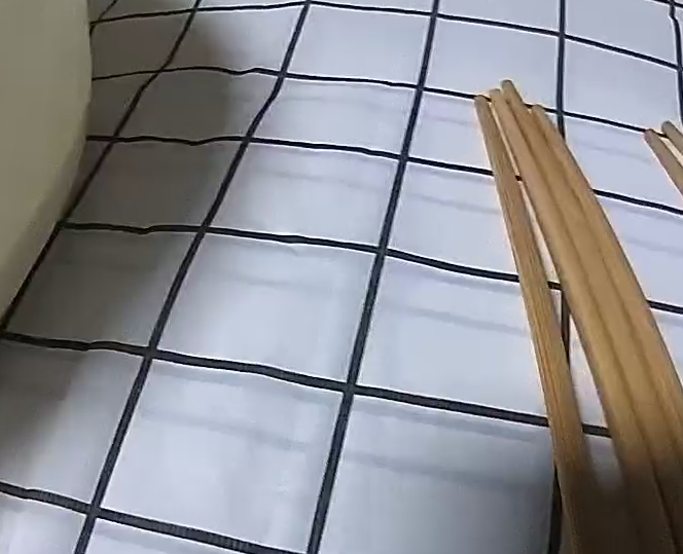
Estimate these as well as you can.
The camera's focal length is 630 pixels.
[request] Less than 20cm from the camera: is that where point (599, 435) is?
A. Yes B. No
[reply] A
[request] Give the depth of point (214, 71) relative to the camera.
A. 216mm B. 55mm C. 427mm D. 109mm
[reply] A
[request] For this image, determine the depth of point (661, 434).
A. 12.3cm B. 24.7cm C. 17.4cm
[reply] A
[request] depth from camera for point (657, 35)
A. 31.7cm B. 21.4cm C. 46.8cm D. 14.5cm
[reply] B
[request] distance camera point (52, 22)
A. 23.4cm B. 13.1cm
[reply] B
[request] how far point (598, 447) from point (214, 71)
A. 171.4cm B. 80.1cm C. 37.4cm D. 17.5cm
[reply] D
